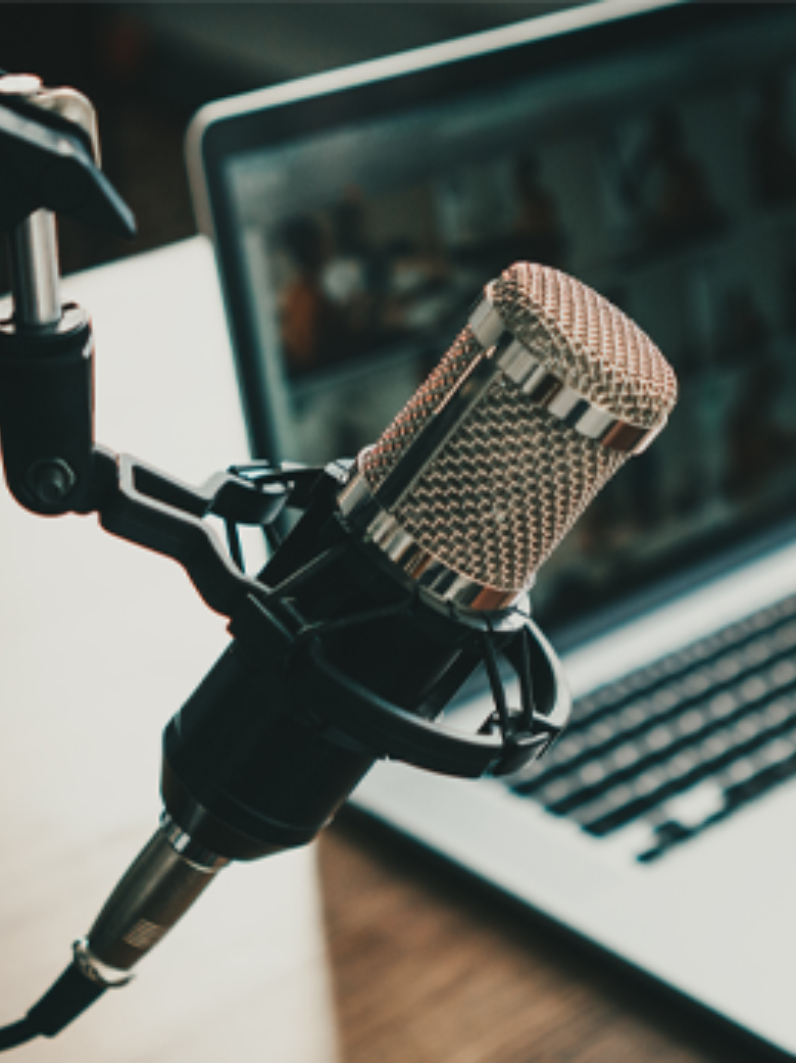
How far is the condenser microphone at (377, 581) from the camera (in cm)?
38.4
